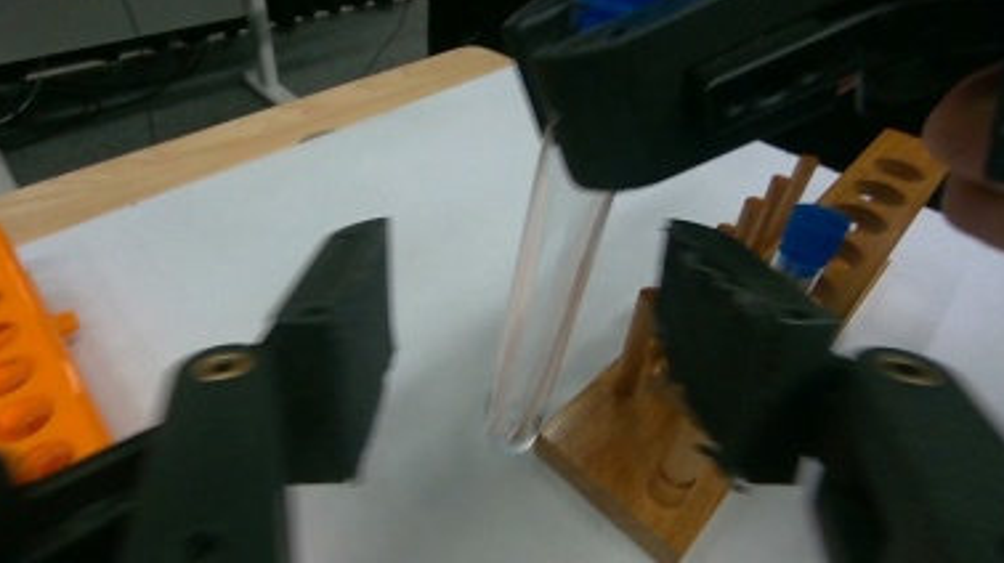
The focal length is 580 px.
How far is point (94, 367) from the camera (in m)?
0.26
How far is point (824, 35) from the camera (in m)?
0.08
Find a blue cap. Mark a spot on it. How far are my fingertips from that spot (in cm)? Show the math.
Where the fingertips would meet: pixel (522, 283), depth ≈ 11.4 cm
Blue cap: pixel (819, 224), depth ≈ 16.9 cm
Forward = object depth - fingertip depth = 16.9 - 11.4 = 5.5 cm
Right of the fingertips ≈ 9.2 cm
Down from the fingertips ≈ -1.4 cm
Distance = √(forward² + right² + down²) = √(5.5² + 9.2² + (-1.4)²) = 10.8 cm
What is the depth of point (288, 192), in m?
0.38
